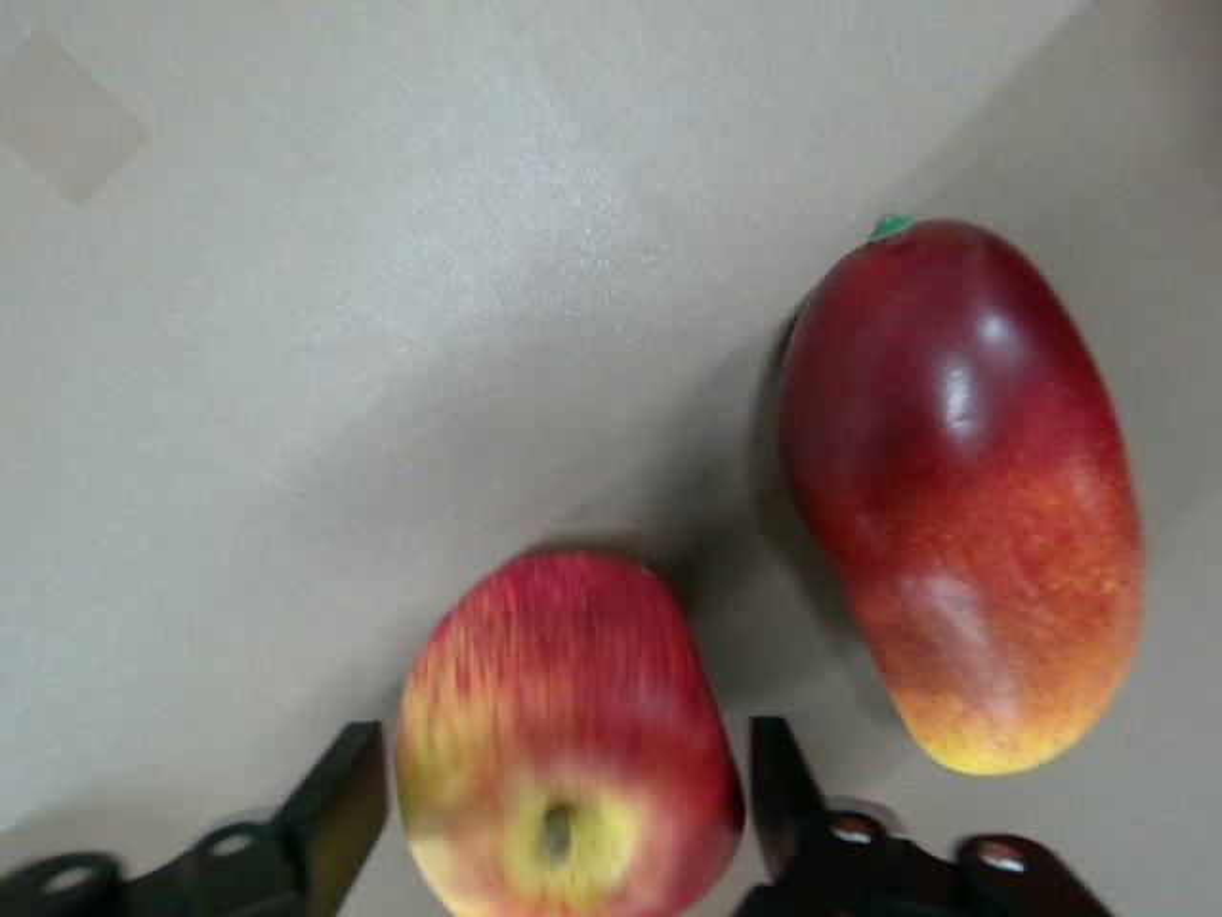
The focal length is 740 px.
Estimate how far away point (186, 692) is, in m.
0.186
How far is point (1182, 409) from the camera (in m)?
0.189
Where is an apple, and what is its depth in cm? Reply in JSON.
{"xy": [566, 772], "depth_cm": 12.4}
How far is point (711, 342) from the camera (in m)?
0.178
